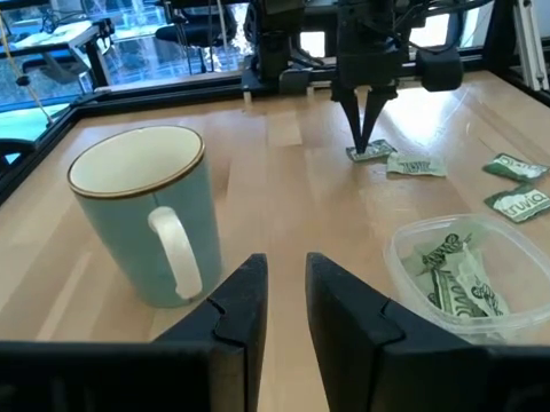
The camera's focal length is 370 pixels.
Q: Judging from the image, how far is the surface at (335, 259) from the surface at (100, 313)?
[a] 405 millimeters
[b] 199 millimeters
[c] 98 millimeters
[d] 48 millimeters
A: b
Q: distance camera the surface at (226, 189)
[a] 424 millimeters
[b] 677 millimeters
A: a
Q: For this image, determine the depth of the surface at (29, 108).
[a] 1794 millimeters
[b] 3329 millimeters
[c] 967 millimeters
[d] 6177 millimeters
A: b
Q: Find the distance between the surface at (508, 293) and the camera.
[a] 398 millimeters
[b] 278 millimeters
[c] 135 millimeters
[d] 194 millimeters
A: b
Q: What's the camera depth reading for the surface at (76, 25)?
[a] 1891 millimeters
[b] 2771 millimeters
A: a
